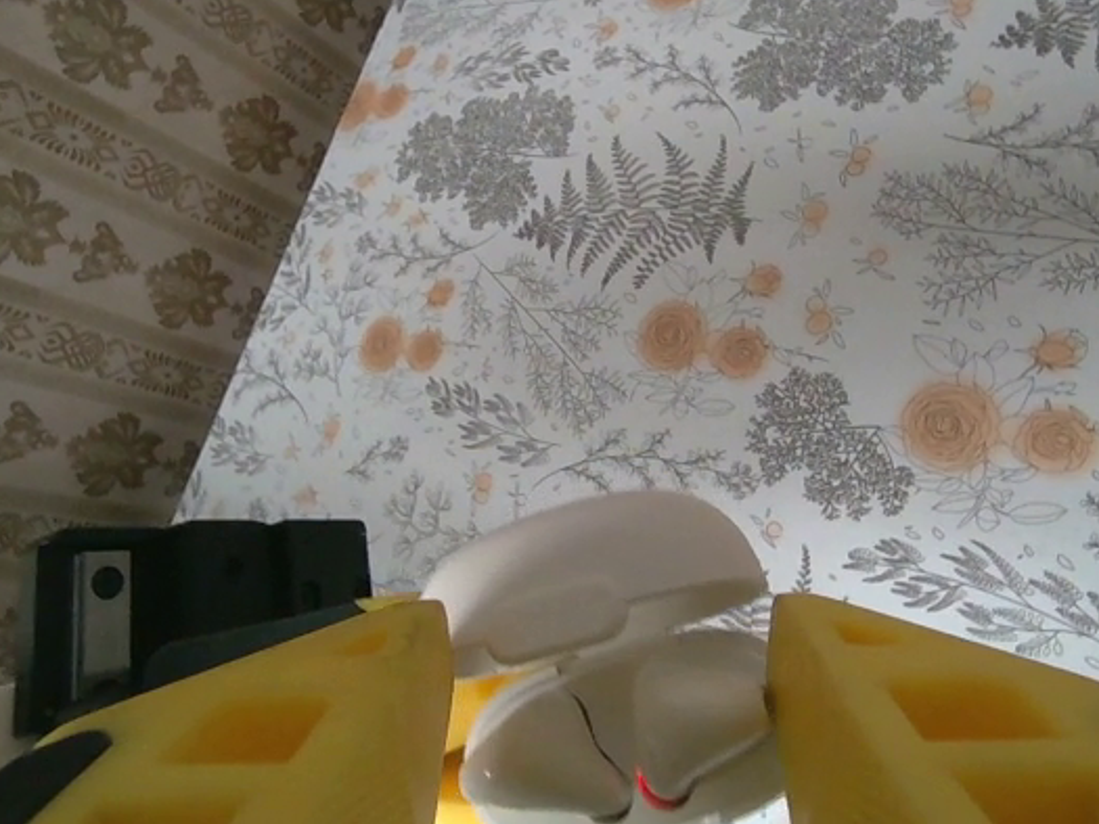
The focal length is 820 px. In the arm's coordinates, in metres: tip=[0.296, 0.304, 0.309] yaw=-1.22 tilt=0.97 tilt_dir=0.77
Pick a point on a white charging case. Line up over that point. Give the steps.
White charging case: at (580, 594)
Where the gripper would land: (608, 634)
Offset right in the picture ~ -0.002 m
Offset up in the picture ~ 0.004 m
Picture right, in the arm's axes = (cos(yaw), sin(yaw)) = (cos(-1.22), sin(-1.22)) = (0.344, -0.939)
Picture up, in the arm's axes = (-sin(yaw), cos(yaw)) = (0.939, 0.344)
Move = offset right * picture right + offset up * picture up = -0.002 * (0.344, -0.939) + 0.004 * (0.939, 0.344) = (0.003, 0.003) m
Goal = tip + move = (0.296, 0.304) + (0.003, 0.003) = (0.299, 0.307) m
Distance to move = sqrt(0.003**2 + 0.003**2) = 0.004 m
Lined up already (within 0.02 m)? 0.004 < 0.02, so yes
